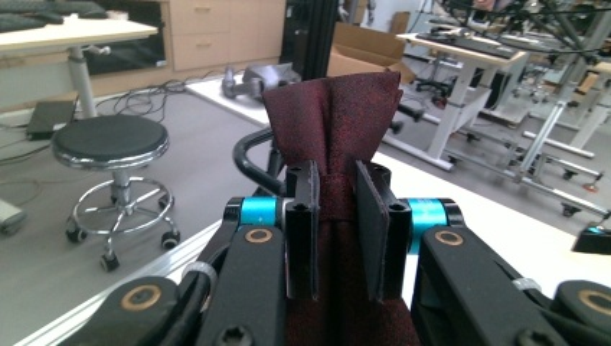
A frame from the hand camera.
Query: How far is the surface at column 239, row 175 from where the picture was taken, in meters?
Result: 1.61
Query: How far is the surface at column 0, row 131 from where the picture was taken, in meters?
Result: 1.64
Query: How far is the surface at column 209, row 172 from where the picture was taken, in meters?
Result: 1.60
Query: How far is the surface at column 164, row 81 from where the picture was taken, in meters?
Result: 2.50
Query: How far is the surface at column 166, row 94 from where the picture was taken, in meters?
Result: 2.34
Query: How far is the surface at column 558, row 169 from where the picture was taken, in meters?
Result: 2.18
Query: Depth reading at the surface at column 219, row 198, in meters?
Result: 1.44
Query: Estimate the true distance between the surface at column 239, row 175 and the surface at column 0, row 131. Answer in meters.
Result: 1.29
